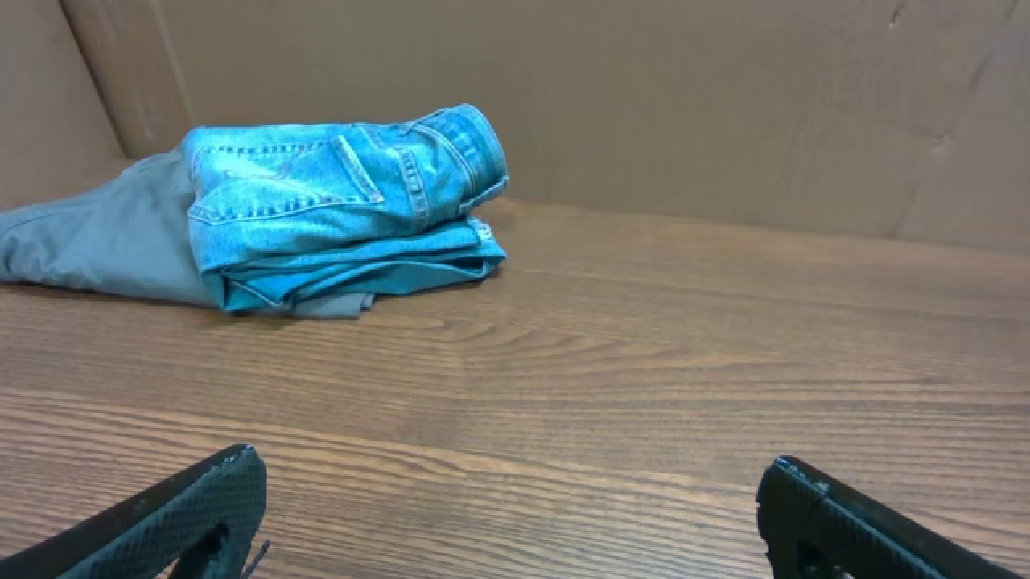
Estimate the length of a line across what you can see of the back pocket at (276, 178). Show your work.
Real span ≈ 12.6 cm
Edge pixels: (197, 186), (366, 171)
Apparent span = √((366 - 197)² + (186 - 171)²) = 170 px
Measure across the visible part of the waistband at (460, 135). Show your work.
Real span ≈ 8.0 cm
Edge pixels: (435, 112), (503, 176)
Apparent span = √((503 - 435)² + (176 - 112)²) = 93 px
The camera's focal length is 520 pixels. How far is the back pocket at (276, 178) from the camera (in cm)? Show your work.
Depth = focal length · real span / apparent span = 520 · 12.6 / 170 = 38.5 cm
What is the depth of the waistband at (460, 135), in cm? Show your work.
Depth = focal length · real span / apparent span = 520 · 8.0 / 93 = 44.7 cm
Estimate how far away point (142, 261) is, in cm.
39.3
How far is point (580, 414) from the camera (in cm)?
33.3
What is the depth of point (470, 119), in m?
0.42
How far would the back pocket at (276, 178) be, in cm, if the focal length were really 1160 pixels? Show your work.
Depth = focal length · real span / apparent span = 1160 · 12.6 / 170 = 86.0 cm
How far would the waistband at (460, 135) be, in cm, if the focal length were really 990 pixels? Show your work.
Depth = focal length · real span / apparent span = 990 · 8.0 / 93 = 85.2 cm
